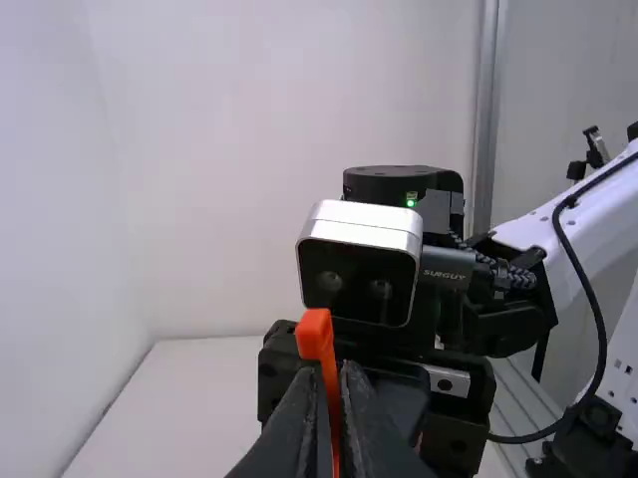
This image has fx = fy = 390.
Q: Which of point (x=549, y=382) and point (x=255, y=415) is at the greater distance from the camera? Answer in a sentence.
A: My answer is point (x=549, y=382).
Q: How much distance lies between point (x=383, y=54) and point (x=549, y=382), point to point, in cm? Answer in a sentence.
A: My estimate is 92.5 centimetres.
Q: Estimate the distance that separates point (x=336, y=122) and point (x=263, y=305). Measure in cm. Tell me briefly.
A: Estimated: 46.1 centimetres.
Q: What's the 3D distance point (x=255, y=415) to point (x=582, y=197), in cm? Tell me briefly.
A: Somewhere around 62.3 centimetres.
